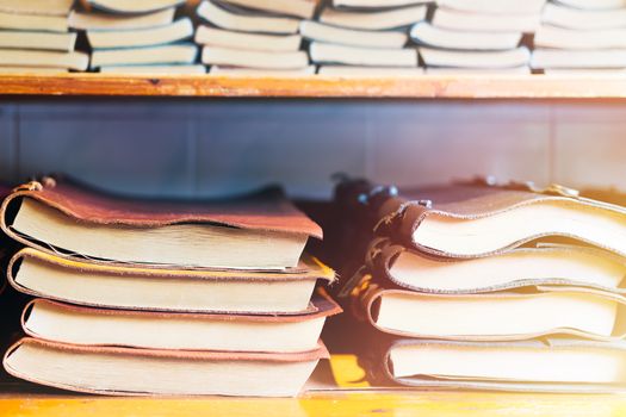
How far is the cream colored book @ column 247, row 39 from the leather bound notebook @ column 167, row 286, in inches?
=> Close to 6.1 inches.
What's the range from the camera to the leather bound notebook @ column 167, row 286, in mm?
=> Approximately 535 millimeters.
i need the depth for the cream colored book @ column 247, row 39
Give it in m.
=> 0.577 meters, roughly.
